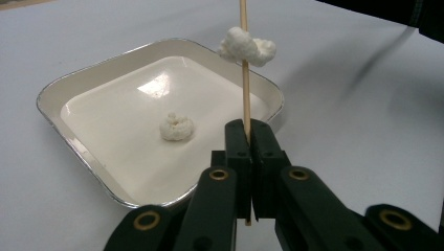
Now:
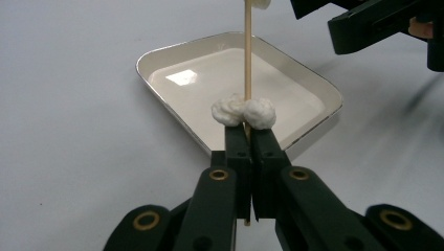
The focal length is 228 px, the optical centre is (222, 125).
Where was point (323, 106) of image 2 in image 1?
[266, 107]
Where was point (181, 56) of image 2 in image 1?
[103, 77]
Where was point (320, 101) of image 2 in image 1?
[263, 103]
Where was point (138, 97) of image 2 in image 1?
[47, 135]
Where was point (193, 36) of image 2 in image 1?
[123, 50]
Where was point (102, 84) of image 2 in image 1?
[2, 126]
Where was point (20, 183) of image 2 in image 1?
out of view
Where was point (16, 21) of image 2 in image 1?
out of view
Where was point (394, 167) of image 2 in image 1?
[347, 168]
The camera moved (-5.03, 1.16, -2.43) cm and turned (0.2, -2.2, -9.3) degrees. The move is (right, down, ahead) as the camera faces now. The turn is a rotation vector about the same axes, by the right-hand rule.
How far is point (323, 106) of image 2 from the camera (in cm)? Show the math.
In image 1: (266, 107)
Lens distortion: small
Corrected for the turn = (266, 107) rotated by (-0.2, 2.2, 9.3) degrees = (277, 116)
Parallax in x = 277 - 323 = -46 px
Pixels from centre = 277 - 222 = 55 px
Depth = (focal length * move right - pixels from centre * move ahead) / parallax = (228 * (-5.03) - 55 * (-2.43)) / (-46) = (-1146.84 - (-133.65)) / (-46) = -1013.19 / (-46) = 22.0 cm
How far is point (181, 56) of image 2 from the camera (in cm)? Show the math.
In image 1: (103, 77)
Lens distortion: small
Corrected for the turn = (103, 77) rotated by (-0.2, 2.2, 9.3) degrees = (123, 61)
Parallax in x = 123 - 181 = -58 px
Pixels from centre = 123 - 222 = -99 px
Depth = (focal length * move right - pixels from centre * move ahead) / parallax = (228 * (-5.03) - (-99) * (-2.43)) / (-58) = (-1146.84 - 240.57) / (-58) = -1387.41 / (-58) = 23.9 cm
